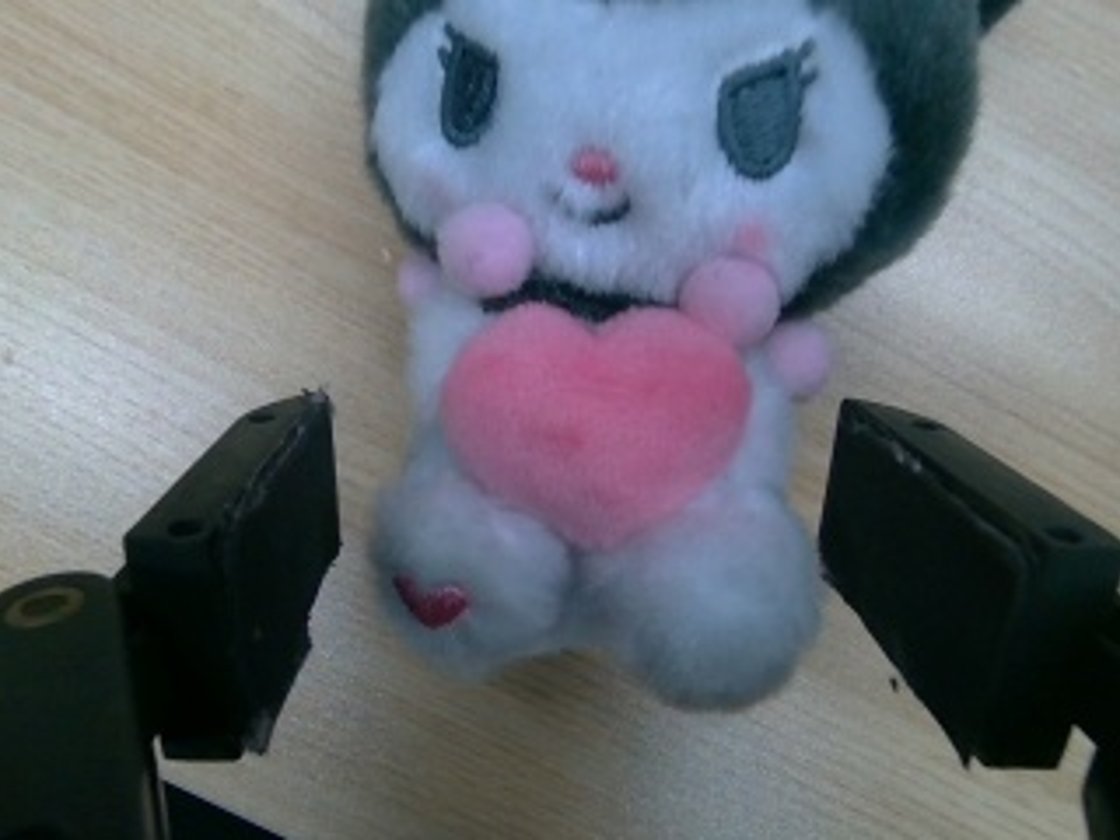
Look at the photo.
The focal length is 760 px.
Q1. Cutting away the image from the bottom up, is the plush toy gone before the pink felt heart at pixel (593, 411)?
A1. no

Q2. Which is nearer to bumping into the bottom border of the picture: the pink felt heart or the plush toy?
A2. the pink felt heart

